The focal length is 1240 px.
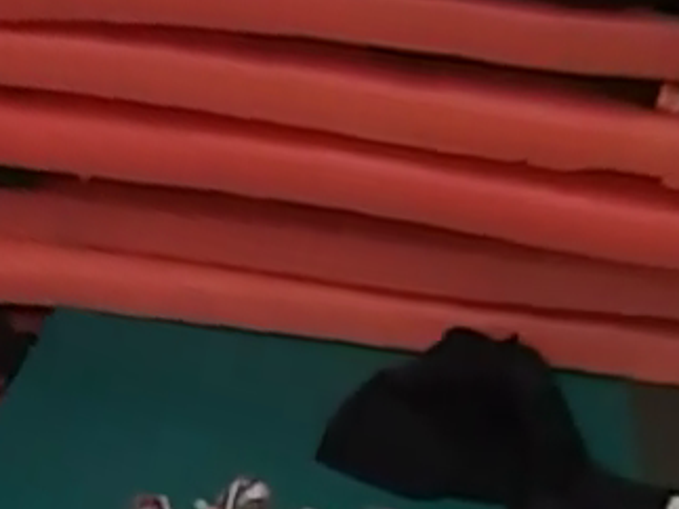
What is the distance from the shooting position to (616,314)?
2.013 feet

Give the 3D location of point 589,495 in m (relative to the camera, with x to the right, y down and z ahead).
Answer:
(0.105, 0.101, 0.528)

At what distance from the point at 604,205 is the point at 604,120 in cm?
3.9

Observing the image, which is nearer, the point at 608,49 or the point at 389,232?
the point at 608,49

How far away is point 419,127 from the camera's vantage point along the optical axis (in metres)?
0.598

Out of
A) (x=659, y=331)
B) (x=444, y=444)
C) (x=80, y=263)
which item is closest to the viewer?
(x=444, y=444)

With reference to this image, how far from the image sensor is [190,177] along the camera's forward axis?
634 mm

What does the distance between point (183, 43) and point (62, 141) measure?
0.086m

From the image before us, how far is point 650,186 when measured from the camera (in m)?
0.571

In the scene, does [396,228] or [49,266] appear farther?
[49,266]

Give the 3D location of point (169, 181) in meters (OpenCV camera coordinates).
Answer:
(-0.088, -0.038, 0.640)

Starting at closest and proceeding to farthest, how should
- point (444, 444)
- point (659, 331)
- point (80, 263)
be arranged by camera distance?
point (444, 444)
point (659, 331)
point (80, 263)

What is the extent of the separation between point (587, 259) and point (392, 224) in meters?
0.096

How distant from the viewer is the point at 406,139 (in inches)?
23.86

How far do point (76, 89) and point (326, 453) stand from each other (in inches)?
9.21

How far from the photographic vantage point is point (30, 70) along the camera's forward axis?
2.122 feet

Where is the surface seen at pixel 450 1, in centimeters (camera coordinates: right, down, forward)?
(4.9, -11.2, 55.5)

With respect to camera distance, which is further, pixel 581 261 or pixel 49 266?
pixel 49 266

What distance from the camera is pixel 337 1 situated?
0.584 metres

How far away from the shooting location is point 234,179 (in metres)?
0.628

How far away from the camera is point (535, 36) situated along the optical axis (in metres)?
0.568

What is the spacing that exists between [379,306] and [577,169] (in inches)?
5.34
